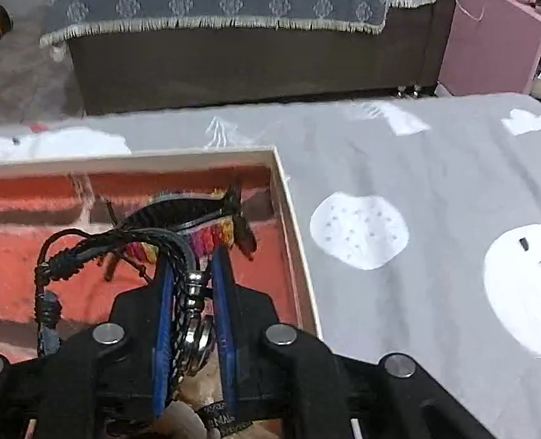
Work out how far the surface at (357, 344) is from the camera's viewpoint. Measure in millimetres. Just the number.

180

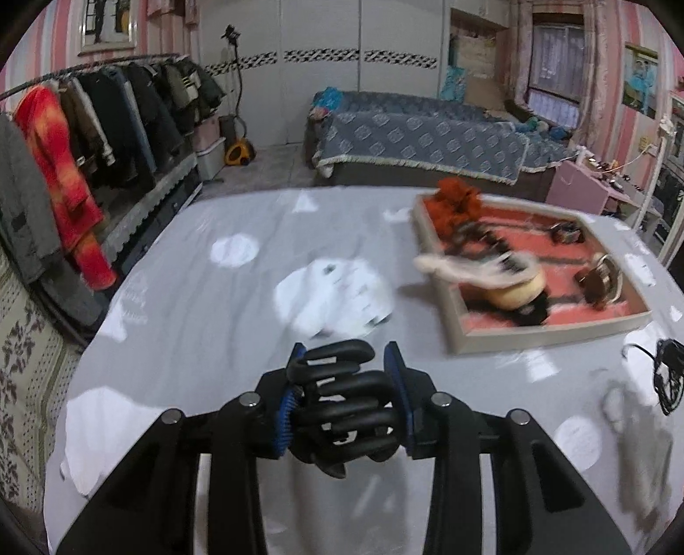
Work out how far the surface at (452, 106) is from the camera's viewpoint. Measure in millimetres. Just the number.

2527

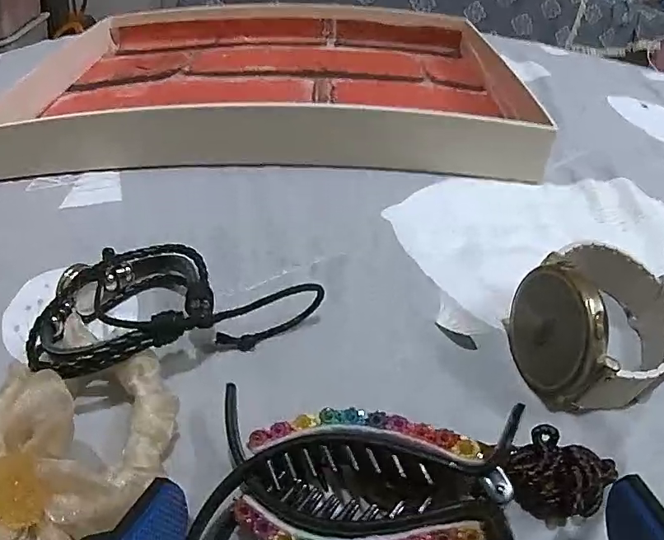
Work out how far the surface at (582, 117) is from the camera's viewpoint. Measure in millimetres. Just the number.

337

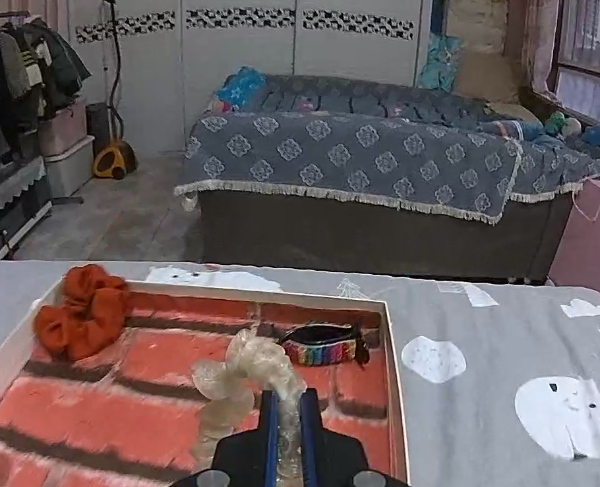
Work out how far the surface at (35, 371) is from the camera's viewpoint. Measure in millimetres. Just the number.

298

